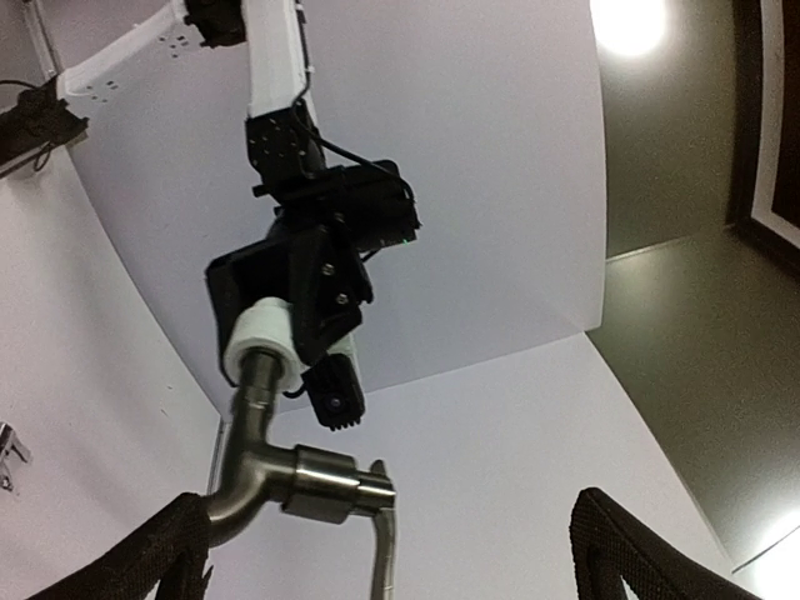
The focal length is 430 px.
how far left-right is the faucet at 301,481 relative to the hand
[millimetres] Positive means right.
-34

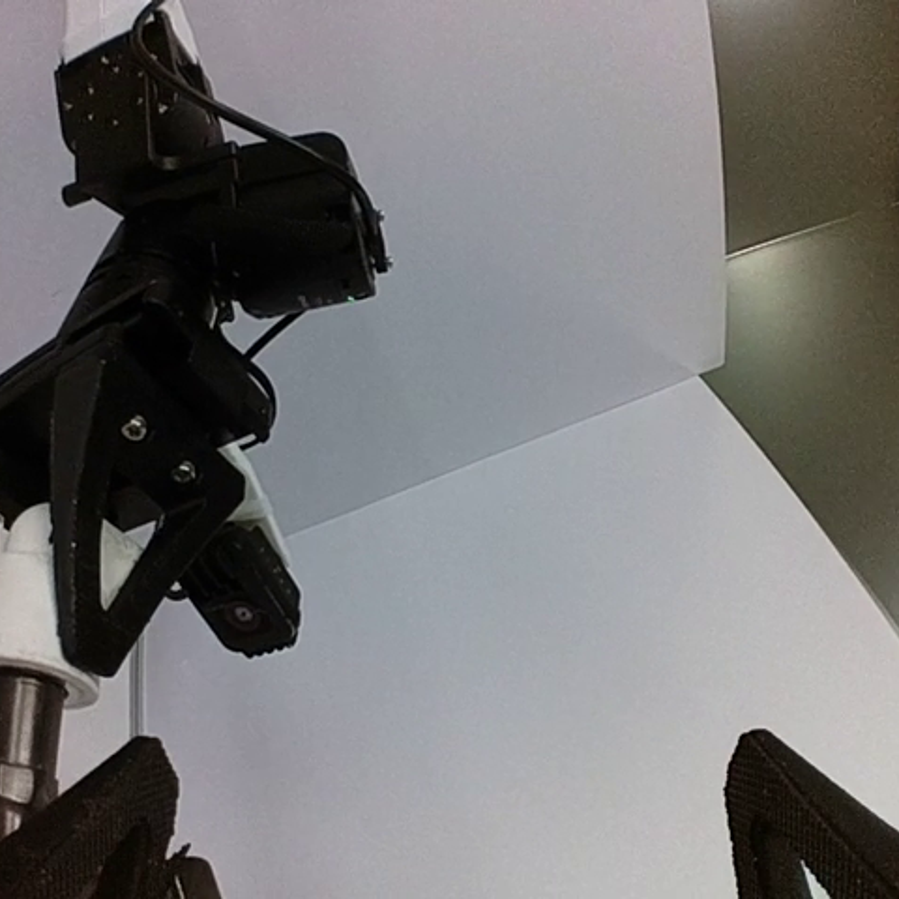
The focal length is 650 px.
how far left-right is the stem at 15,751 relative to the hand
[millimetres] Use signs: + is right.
-99

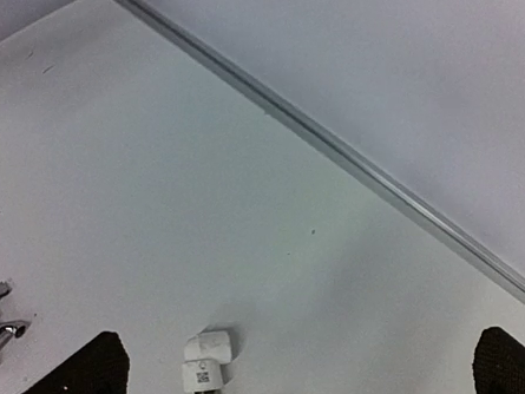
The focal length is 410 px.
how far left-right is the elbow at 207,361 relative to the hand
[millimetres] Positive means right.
-95

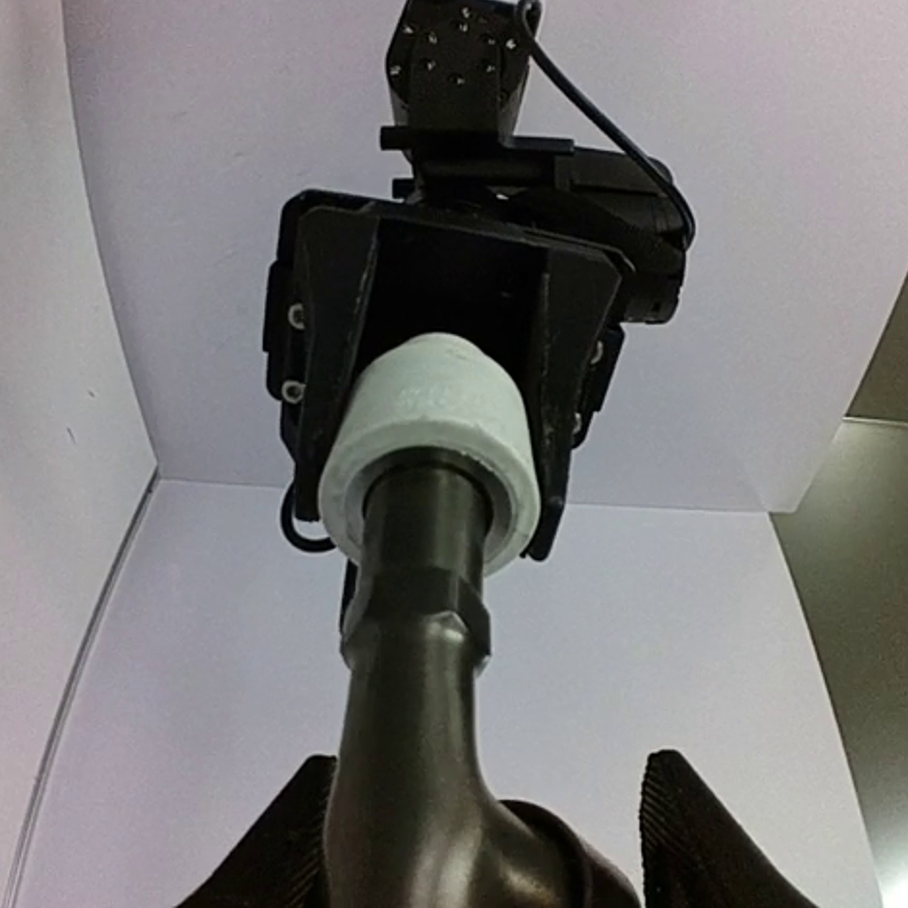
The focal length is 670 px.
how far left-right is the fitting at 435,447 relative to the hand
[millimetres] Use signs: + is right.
-12

